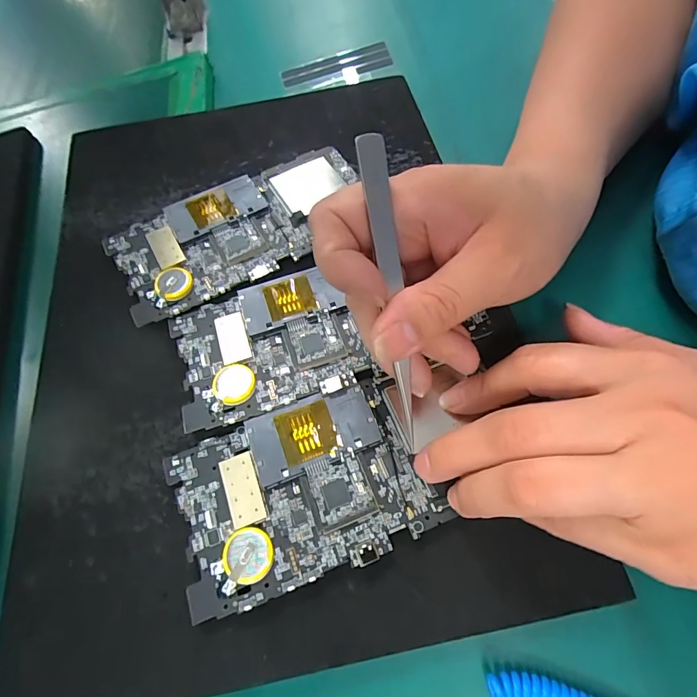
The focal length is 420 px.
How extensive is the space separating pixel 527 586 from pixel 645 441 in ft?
0.276

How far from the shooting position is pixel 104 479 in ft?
0.648

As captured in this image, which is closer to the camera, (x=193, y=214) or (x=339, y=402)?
(x=339, y=402)

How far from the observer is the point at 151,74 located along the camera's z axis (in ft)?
1.206

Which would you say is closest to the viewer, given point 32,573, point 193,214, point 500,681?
point 500,681

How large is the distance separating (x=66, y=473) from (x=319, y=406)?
0.123 metres

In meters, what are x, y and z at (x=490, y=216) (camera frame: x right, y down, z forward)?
(0.052, -0.049, 0.156)

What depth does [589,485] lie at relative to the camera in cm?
12.9

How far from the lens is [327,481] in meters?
0.186

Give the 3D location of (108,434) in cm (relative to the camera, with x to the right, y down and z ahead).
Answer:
(-11.8, 4.2, 20.7)

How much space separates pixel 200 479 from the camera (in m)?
0.190

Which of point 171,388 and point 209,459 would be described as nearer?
point 209,459

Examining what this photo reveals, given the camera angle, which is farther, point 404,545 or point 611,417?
point 404,545

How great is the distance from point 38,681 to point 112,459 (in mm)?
85

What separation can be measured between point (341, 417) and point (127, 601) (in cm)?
11.6

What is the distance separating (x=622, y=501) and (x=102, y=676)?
19.6 centimetres

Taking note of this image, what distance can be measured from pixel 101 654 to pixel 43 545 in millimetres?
54

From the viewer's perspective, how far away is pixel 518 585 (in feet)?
0.566

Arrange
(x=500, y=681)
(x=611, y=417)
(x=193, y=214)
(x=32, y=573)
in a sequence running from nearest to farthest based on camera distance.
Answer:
(x=611, y=417) → (x=500, y=681) → (x=32, y=573) → (x=193, y=214)

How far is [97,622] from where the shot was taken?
0.171 m

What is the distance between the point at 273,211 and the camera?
0.850ft

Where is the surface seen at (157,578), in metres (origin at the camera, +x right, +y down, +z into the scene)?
(-0.081, 0.097, 0.179)

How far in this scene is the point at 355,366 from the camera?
8.13 inches
